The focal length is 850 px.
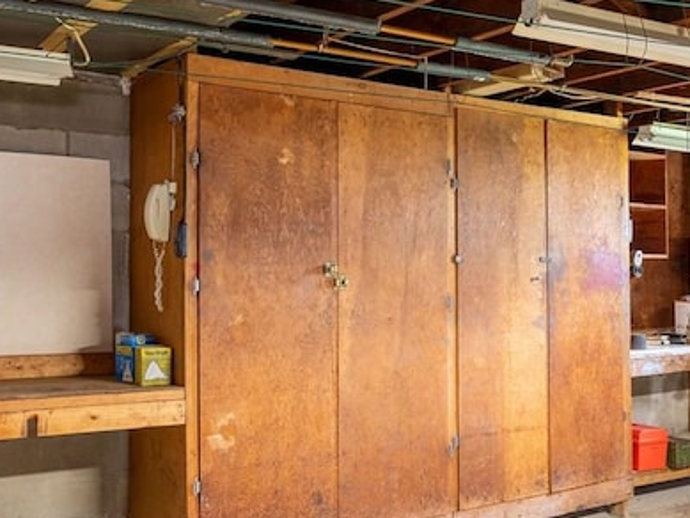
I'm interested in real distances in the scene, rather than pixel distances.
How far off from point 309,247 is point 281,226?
16 cm

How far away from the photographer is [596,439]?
180 inches

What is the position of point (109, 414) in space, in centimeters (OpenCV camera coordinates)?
(-87, 57, 313)

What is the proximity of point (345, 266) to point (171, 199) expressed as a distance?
801 millimetres

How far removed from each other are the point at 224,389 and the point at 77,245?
939 mm

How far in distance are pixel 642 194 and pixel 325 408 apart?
10.9 feet

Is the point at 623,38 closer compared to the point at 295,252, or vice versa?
the point at 623,38

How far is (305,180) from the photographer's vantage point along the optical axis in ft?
11.8

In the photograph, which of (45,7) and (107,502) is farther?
(107,502)

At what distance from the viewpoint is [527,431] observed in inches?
169

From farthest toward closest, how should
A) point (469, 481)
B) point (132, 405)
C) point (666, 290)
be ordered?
point (666, 290)
point (469, 481)
point (132, 405)

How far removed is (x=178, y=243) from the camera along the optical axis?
3.34 metres

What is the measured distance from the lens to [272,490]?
3495mm

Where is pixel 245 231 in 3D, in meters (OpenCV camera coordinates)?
(-0.40, -0.11, 3.46)

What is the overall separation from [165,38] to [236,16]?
39cm

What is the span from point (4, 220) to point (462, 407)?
7.24 feet

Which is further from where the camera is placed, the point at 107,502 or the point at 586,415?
the point at 586,415

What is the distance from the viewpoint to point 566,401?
4.46 metres

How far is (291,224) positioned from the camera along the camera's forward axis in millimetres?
3573

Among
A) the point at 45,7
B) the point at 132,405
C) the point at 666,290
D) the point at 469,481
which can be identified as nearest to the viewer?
the point at 45,7

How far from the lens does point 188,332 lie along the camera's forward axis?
332 cm

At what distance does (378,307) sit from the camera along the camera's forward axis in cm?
381

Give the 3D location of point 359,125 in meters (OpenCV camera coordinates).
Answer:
(0.06, -0.59, 3.78)
